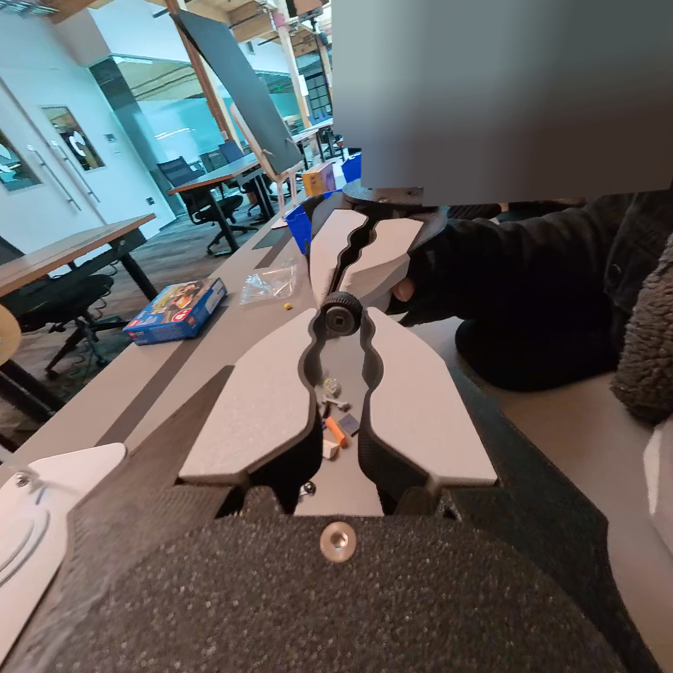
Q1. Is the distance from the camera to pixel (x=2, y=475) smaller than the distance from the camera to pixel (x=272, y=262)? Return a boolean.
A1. true

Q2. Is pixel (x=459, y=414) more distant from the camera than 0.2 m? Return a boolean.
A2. false

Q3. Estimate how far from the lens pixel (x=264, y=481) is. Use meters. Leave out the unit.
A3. 0.065

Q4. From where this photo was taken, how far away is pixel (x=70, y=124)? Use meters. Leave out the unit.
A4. 4.438

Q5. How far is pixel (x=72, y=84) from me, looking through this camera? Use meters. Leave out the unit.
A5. 4.503

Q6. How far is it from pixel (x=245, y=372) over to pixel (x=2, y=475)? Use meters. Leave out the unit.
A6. 0.557

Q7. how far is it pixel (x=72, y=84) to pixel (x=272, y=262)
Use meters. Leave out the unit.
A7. 6.307

